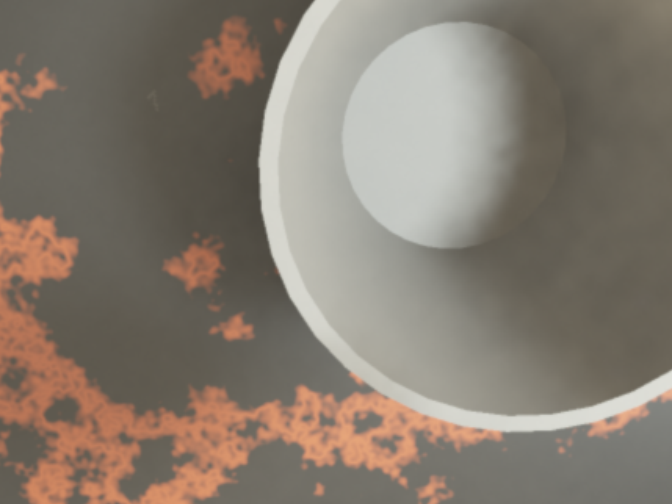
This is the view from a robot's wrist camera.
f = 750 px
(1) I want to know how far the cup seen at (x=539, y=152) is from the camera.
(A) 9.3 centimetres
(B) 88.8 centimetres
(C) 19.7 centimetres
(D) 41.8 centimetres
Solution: (C) 19.7 centimetres
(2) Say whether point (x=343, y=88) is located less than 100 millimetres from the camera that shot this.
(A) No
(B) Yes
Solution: (A) No
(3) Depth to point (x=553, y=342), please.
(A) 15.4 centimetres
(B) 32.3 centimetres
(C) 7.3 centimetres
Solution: (A) 15.4 centimetres
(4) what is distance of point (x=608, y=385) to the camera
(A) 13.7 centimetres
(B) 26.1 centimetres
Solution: (A) 13.7 centimetres
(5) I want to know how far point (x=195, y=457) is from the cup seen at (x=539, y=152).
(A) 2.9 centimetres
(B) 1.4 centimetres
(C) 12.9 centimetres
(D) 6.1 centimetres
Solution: (C) 12.9 centimetres
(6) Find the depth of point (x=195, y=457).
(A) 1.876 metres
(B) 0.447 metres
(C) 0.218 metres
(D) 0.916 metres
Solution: (C) 0.218 metres
